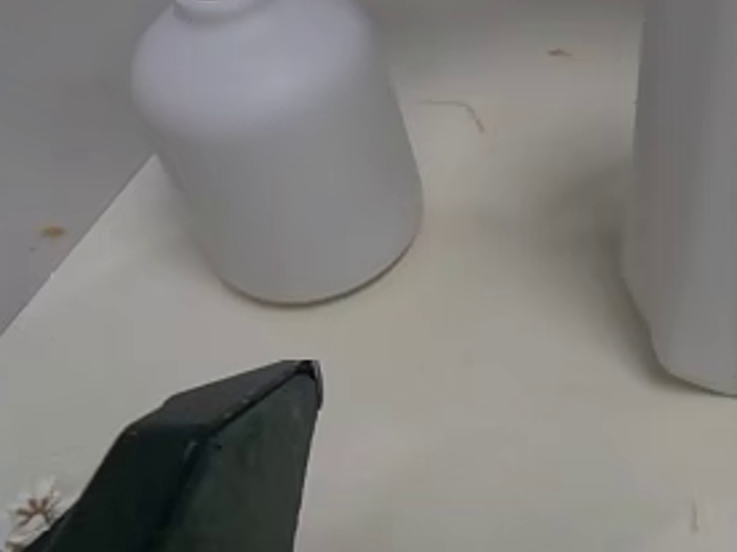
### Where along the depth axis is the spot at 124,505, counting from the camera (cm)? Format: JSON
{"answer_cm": 7.3}

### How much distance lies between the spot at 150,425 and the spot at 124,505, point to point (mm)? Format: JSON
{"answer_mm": 11}

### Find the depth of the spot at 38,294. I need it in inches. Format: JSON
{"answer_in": 14.6}

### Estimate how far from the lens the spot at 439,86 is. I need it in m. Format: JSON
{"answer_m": 0.395}

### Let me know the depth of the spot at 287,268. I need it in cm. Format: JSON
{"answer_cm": 31.8}

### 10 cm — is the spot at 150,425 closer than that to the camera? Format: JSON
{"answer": true}

